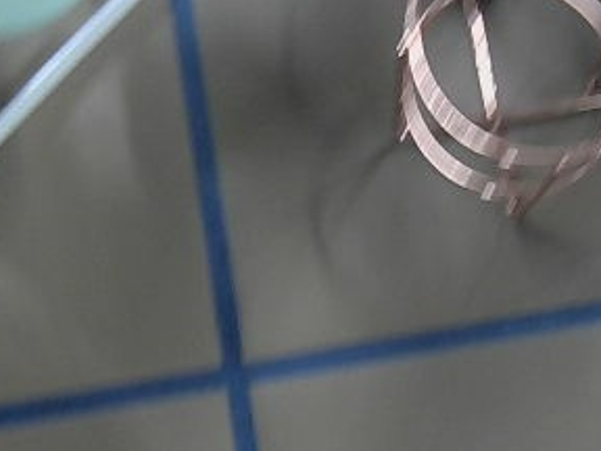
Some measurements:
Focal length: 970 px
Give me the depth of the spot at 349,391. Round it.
40 centimetres

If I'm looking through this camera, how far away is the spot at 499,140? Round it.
40 centimetres

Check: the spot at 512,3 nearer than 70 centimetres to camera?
yes

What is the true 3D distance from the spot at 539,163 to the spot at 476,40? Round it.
6 centimetres

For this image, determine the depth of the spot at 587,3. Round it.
41 centimetres

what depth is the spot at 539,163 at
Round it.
40 centimetres

